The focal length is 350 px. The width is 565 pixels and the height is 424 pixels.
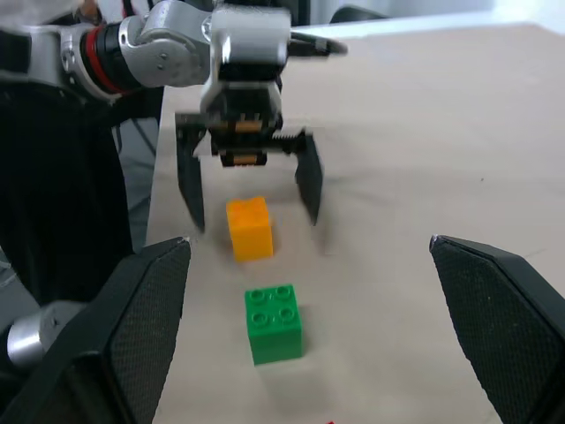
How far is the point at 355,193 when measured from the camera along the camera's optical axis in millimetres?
324

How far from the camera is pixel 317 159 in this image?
27.2cm

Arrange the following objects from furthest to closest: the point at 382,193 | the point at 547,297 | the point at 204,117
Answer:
the point at 382,193
the point at 204,117
the point at 547,297

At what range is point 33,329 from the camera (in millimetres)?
370

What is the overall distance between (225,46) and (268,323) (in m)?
0.159

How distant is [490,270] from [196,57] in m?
0.276

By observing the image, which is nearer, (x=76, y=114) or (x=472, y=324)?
(x=472, y=324)

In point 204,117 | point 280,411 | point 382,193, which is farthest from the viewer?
point 382,193

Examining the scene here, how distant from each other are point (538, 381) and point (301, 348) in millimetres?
155

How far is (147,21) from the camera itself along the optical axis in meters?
0.284

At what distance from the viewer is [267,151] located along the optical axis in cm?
28.5

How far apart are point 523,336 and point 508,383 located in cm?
1.2

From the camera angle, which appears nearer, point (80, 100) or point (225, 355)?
point (225, 355)

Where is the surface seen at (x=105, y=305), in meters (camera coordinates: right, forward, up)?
(-0.032, 0.064, -0.017)

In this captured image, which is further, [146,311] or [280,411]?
[280,411]

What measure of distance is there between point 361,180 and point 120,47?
0.241 metres

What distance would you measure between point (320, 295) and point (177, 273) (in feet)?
0.563

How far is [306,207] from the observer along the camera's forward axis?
0.283 meters

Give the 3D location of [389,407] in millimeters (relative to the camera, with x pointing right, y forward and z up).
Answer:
(60, 183, -104)

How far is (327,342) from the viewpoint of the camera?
218 millimetres

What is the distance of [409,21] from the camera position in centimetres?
80.4

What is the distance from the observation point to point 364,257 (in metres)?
0.267

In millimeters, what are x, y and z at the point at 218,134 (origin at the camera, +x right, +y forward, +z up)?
(-44, 260, 57)
